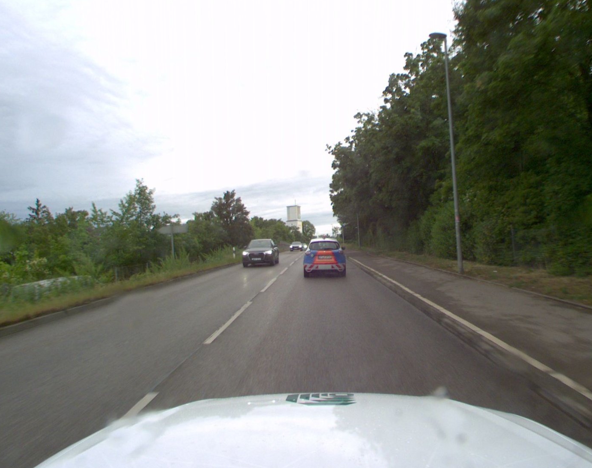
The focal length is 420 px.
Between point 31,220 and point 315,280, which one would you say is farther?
point 31,220

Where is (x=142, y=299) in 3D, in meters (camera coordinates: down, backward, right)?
(1.73, -11.31, -4.06)

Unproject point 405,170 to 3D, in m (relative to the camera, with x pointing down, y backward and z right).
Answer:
(-3.74, -24.60, 6.60)

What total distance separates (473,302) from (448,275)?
5.34 meters

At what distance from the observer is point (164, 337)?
6.74m

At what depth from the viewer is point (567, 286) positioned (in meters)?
8.36

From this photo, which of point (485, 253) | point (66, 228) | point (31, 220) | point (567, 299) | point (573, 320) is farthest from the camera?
point (31, 220)

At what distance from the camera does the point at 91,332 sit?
7.39m

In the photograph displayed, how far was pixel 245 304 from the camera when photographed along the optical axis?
32.0 ft

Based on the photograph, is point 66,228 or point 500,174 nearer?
point 500,174

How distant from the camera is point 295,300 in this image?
400 inches

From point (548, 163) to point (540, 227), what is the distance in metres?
2.21

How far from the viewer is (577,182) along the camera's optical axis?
1013 centimetres

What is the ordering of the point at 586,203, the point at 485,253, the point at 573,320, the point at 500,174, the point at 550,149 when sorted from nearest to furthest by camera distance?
the point at 573,320
the point at 586,203
the point at 550,149
the point at 485,253
the point at 500,174

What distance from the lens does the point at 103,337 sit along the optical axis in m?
7.00

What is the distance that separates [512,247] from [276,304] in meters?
8.88

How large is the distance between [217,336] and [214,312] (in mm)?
2237

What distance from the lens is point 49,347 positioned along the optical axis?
6476 mm

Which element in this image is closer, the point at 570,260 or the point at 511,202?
the point at 570,260

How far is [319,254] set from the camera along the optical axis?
15769 mm

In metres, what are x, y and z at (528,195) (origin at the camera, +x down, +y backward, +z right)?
(-1.26, -13.42, 7.74)

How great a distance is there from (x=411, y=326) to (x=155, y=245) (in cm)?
2831

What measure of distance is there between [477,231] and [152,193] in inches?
944
